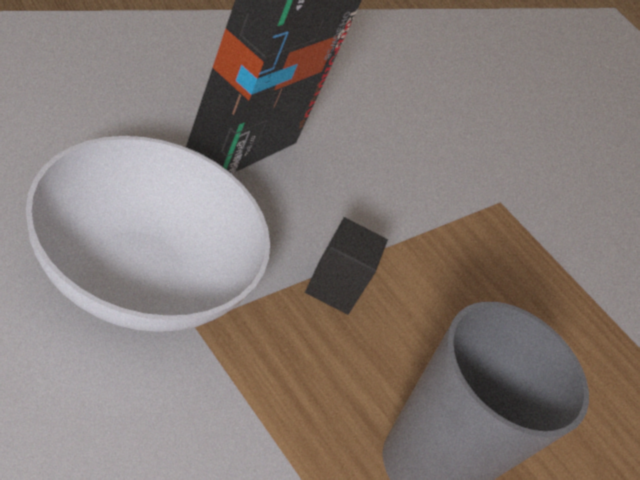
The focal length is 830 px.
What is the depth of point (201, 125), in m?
0.585
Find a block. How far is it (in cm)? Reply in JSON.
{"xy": [346, 266], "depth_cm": 52.8}
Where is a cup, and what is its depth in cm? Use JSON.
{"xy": [505, 380], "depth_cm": 47.8}
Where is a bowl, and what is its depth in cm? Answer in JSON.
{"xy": [146, 233], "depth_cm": 53.5}
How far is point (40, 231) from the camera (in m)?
0.478
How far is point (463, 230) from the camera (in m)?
0.662
